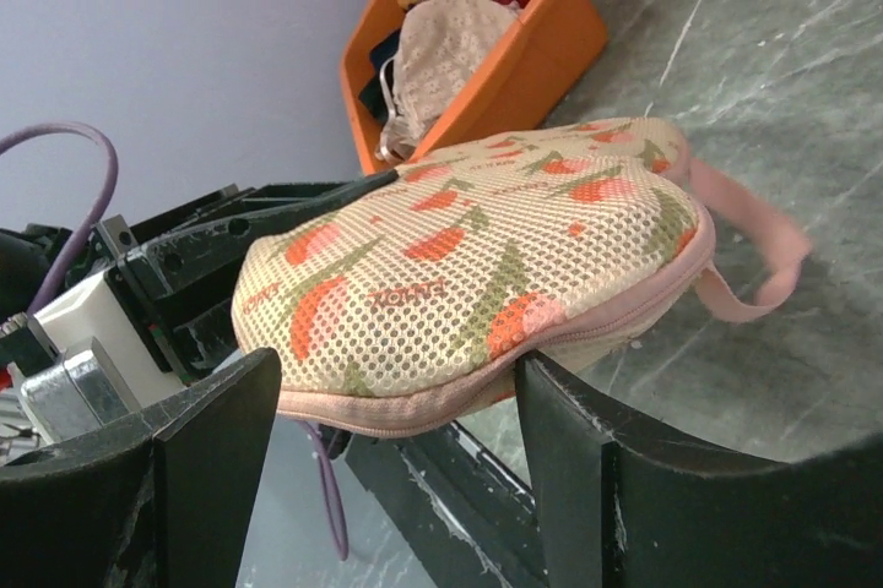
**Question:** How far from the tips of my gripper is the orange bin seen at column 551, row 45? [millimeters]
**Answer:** 393 millimeters in a straight line.

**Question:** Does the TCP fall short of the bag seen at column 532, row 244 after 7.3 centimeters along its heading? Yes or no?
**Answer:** no

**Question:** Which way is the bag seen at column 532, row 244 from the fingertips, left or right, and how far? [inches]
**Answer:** Best guess: 1.6 inches to the right.

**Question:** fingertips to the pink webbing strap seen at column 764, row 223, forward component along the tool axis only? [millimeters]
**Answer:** 132 millimeters along the approach axis.

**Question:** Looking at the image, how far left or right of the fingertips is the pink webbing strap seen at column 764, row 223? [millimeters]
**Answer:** Best guess: 193 millimeters to the right.

